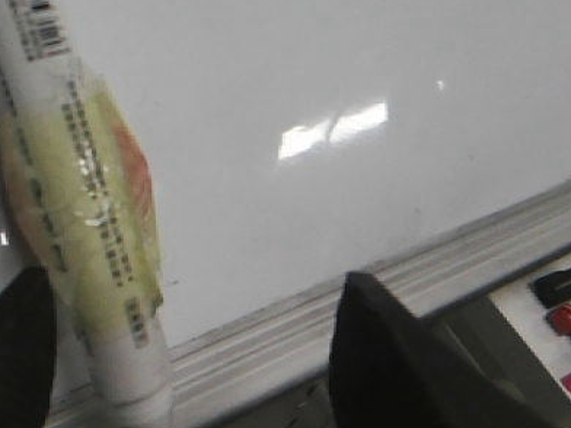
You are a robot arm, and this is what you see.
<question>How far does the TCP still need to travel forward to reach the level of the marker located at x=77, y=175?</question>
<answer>roughly 0.8 in</answer>
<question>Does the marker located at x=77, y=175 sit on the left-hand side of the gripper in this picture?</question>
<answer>yes</answer>
